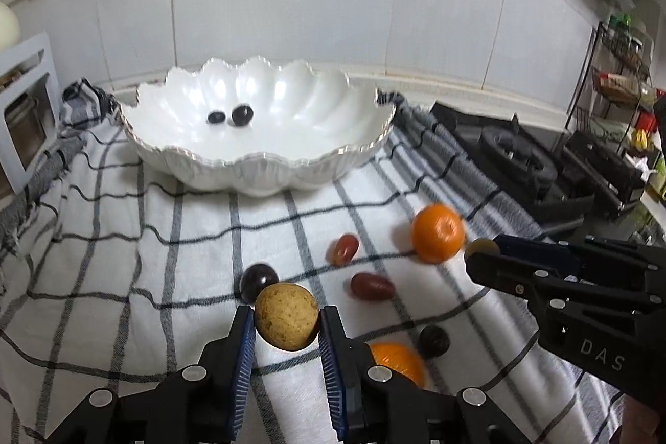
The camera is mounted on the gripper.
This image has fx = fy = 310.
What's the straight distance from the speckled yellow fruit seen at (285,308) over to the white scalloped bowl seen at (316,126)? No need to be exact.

About 31 centimetres, straight-line.

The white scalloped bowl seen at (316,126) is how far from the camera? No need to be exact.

Somewhere near 38 centimetres.

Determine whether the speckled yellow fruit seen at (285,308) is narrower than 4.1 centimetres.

yes

